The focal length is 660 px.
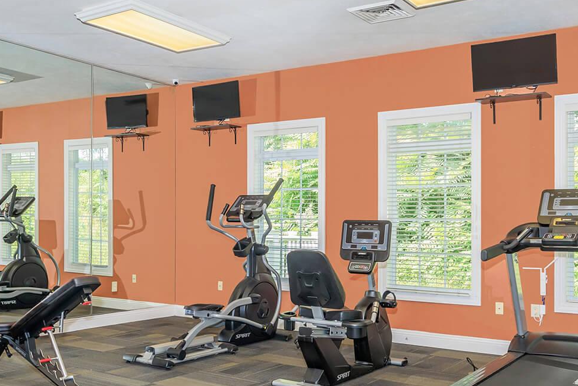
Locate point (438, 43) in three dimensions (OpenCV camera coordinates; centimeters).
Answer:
(137, -135, 645)

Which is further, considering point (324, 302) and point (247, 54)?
point (247, 54)

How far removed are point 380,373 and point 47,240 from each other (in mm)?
3740

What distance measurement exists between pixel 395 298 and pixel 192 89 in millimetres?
3765

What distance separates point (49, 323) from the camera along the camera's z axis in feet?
13.9

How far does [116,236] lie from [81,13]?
2.94m

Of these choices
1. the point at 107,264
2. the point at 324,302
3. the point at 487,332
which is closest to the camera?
the point at 324,302

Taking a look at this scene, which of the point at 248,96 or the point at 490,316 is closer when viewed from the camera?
the point at 490,316

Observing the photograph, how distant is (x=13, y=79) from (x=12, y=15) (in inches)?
41.6

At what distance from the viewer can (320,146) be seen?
283 inches

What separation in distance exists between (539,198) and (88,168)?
454 centimetres

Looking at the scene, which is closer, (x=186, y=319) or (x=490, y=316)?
(x=490, y=316)

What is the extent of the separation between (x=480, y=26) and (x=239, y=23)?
80.1 inches

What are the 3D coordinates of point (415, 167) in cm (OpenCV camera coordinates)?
(121, -22, 659)

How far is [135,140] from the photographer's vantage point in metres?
7.83

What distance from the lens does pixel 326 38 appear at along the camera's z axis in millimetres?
6291

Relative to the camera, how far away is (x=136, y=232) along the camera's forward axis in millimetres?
7844

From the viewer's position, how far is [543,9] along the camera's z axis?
5493mm

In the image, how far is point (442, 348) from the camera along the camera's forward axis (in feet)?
20.6

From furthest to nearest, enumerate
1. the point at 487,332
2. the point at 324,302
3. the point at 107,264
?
the point at 107,264 > the point at 487,332 > the point at 324,302

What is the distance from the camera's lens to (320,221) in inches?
280

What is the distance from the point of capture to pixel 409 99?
6.66m

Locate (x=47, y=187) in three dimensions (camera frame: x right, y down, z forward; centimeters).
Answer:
(-250, -4, 677)
